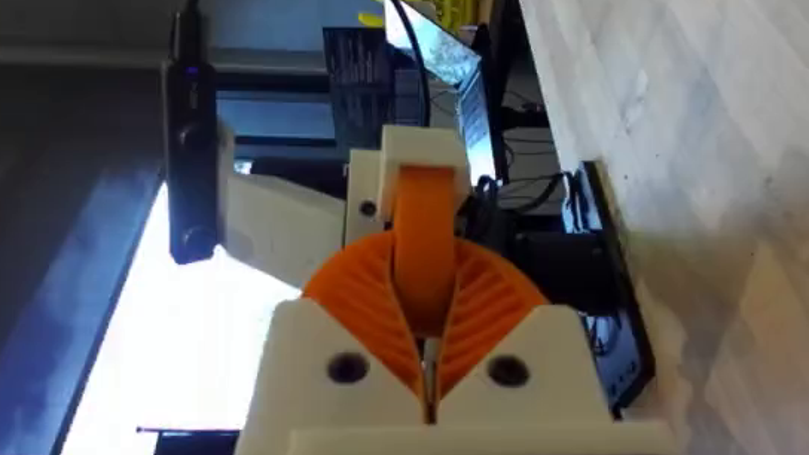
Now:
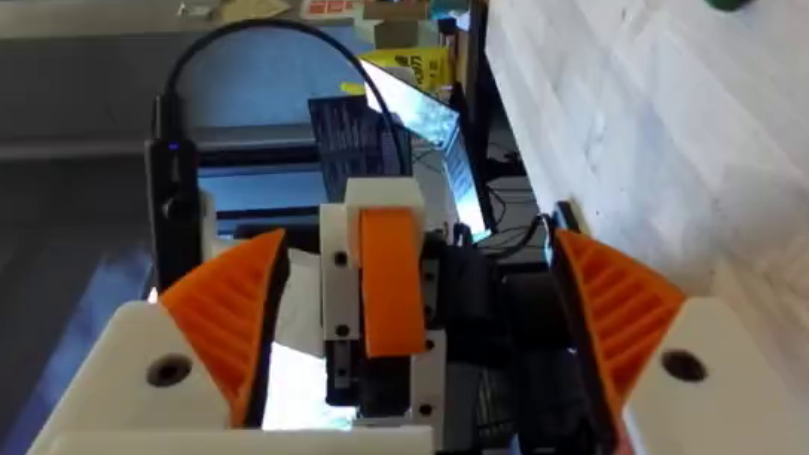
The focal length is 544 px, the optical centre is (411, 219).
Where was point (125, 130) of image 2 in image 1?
[132, 42]
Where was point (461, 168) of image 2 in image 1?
[477, 114]
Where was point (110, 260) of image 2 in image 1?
[110, 177]
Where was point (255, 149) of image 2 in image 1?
[263, 74]
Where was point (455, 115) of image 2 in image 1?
[475, 58]
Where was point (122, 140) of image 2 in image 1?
[128, 53]
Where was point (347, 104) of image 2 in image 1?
[363, 36]
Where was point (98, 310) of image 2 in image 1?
[98, 223]
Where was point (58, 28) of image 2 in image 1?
out of view
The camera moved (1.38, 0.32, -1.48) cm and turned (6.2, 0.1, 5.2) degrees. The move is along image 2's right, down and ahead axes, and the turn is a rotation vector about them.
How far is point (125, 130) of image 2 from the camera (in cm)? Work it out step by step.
Same point in image 1: (132, 42)
Lens distortion: small
Without the rotation = (132, 42) rotated by (-6.2, -0.1, -5.2) degrees = (126, 130)
Parallax in x = 126 - 125 = 1 px, too small to triangulate
Depth: about 347.6 cm
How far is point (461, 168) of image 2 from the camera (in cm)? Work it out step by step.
Same point in image 1: (477, 114)
Lens distortion: small
Without the rotation = (477, 114) rotated by (-6.2, -0.1, -5.2) degrees = (468, 169)
Parallax in x = 468 - 461 = 7 px, too small to triangulate
Depth: about 116.4 cm
